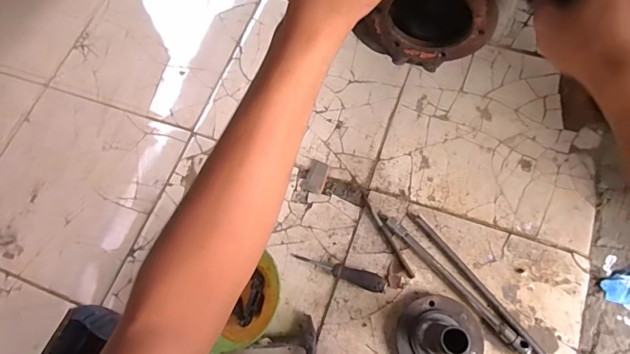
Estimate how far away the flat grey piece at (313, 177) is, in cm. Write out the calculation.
Opposite edges: (323, 162), (310, 192)
Actual size across the line of sight ≈ 6.6 cm
Size in the image = √((323 - 310)² + (192 - 162)²) = 33 px
Focal length ≈ 390 px
Depth = focal length × actual size / size in the image = 390 × 6.6 / 33 = 78.0 cm
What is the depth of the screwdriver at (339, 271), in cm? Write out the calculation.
Opposite edges: (291, 255), (385, 286)
Actual size across the line of sight ≈ 17.6 cm
Size in the image = √((385 - 291)² + (286 - 255)²) = 99 px
Depth = focal length × actual size / size in the image = 390 × 17.6 / 99 = 69.3 cm
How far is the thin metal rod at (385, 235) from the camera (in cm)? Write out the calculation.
Opposite edges: (361, 193), (413, 278)
Actual size across the line of sight ≈ 18.2 cm
Size in the image = √((413 - 361)² + (278 - 193)²) = 100 px
Depth = focal length × actual size / size in the image = 390 × 18.2 / 100 = 71.0 cm
